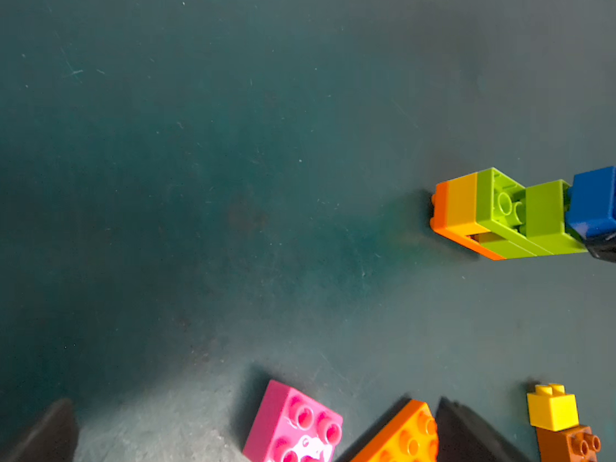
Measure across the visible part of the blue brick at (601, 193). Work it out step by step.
Physical size: about 3.1 cm
Edges: (595, 170), (611, 233)
Apparent size = sqrt((611 - 595)^2 + (233 - 170)^2) = 65 px
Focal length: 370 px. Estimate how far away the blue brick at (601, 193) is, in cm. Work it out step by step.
Distance = focal length * physical size / apparent size = 370 * 3.1 / 65 = 17.6 cm
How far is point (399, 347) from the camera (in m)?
0.208
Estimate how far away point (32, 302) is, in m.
0.134
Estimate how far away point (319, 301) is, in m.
0.190
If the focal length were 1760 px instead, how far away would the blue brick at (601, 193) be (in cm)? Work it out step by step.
Distance = focal length * physical size / apparent size = 1760 * 3.1 / 65 = 83.9 cm
